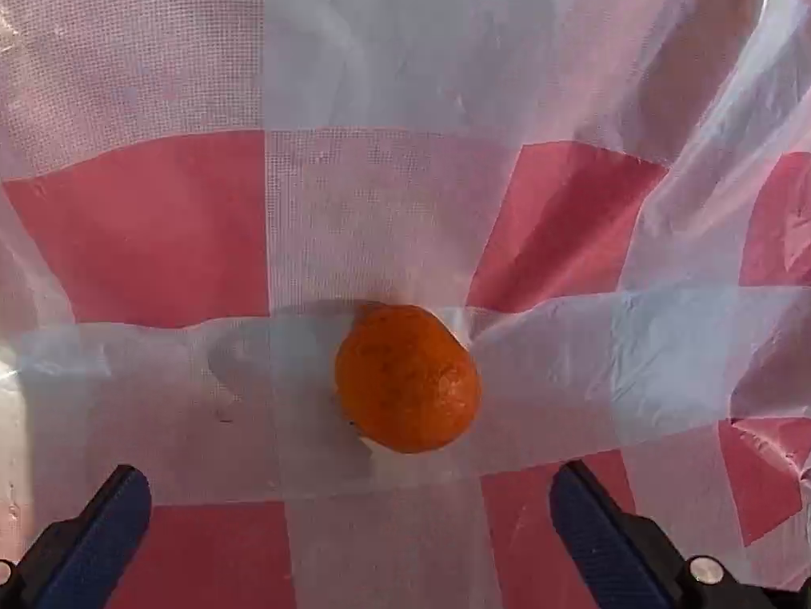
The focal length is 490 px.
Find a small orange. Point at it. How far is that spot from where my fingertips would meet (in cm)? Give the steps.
Where the fingertips would meet: pixel (350, 461), depth ≈ 13.1 cm
Small orange: pixel (409, 388), depth ≈ 11.7 cm
Ahead = object depth − fingertip depth = 11.7 − 13.1 = -1.4 cm
Right of the fingertips ≈ 1.4 cm
Down from the fingertips ≈ -2.2 cm
Straight-line distance = √(ahead² + right² + down²) = √((-1.4)² + 1.4² + (-2.2)²) = 3.0 cm
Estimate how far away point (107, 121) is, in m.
0.078
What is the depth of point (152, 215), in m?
0.099
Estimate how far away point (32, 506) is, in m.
0.114
